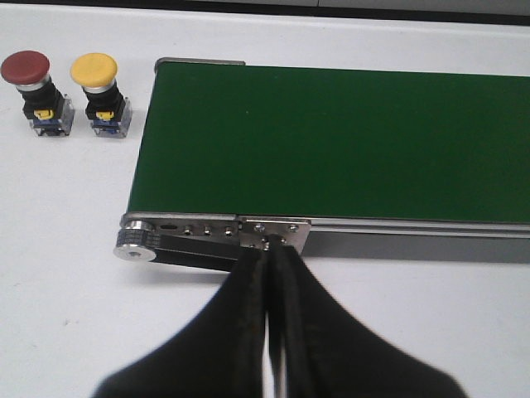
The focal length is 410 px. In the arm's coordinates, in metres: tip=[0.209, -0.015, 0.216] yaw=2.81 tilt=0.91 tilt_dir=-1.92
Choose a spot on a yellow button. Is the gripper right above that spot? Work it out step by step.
Yellow button: pixel (94, 70)
Spot straight below the gripper: (247, 383)
Gap right in the picture: about -0.137 m
Gap up in the picture: about 0.227 m
Picture right, in the arm's axes = (cos(yaw), sin(yaw)) = (cos(2.81), sin(2.81)) = (-0.946, 0.326)
Picture up, in the arm's axes = (-sin(yaw), cos(yaw)) = (-0.326, -0.946)
Move = gap right * picture right + gap up * picture up = -0.137 * (-0.946, 0.326) + 0.227 * (-0.326, -0.946) = (0.056, -0.259) m
Goal = tip + move = (0.209, -0.015) + (0.056, -0.259) = (0.265, -0.274) m
Length of the move = sqrt(0.056^2 + (-0.259)^2) = 0.265 m
Lined up (within 0.02 m)? 0.265 >= 0.02, so no
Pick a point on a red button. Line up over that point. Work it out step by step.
Red button: pixel (25, 66)
Spot straight below the gripper: (247, 383)
Gap right in the picture: about -0.193 m
Gap up in the picture: about 0.225 m
Picture right, in the arm's axes = (cos(yaw), sin(yaw)) = (cos(2.81), sin(2.81)) = (-0.946, 0.326)
Picture up, in the arm's axes = (-sin(yaw), cos(yaw)) = (-0.326, -0.946)
Move = gap right * picture right + gap up * picture up = -0.193 * (-0.946, 0.326) + 0.225 * (-0.326, -0.946) = (0.109, -0.276) m
Goal = tip + move = (0.209, -0.015) + (0.109, -0.276) = (0.318, -0.291) m
Length of the move = sqrt(0.109^2 + (-0.276)^2) = 0.297 m
Lined up before moving (within 0.02 m)? 0.297 >= 0.02, so no
